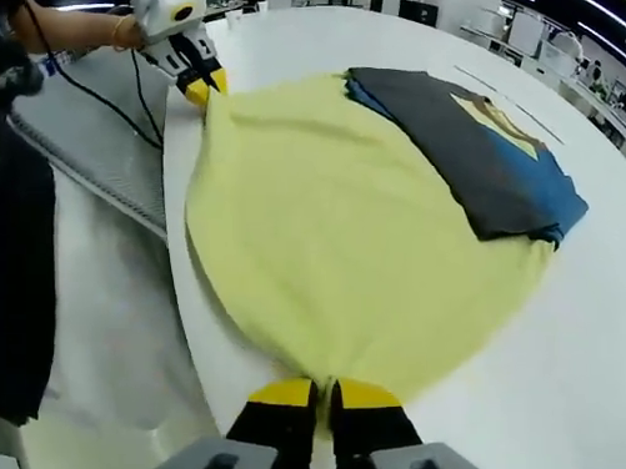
Which is farther away in this picture, the point at <135, 137> or the point at <317, 221>?
A. the point at <317, 221>
B. the point at <135, 137>
B
How much distance separates the camera from the point at <259, 309>?
A. 132 mm
B. 261 mm
A
farther from camera: the point at <263, 137> or the point at <265, 403>?
A. the point at <265, 403>
B. the point at <263, 137>
B
depth check: the point at <189, 71> vs the point at <265, 170>, which is farther
A. the point at <265, 170>
B. the point at <189, 71>
B
I'd like to know the distance between the point at <263, 137> and the point at <259, 309>.
A. 37 mm
B. 170 mm
C. 79 mm
D. 365 mm
B
Next, the distance between the point at <189, 71> and the point at <265, 170>.
A. 184 mm
B. 93 mm
C. 66 mm
D. 131 mm
A
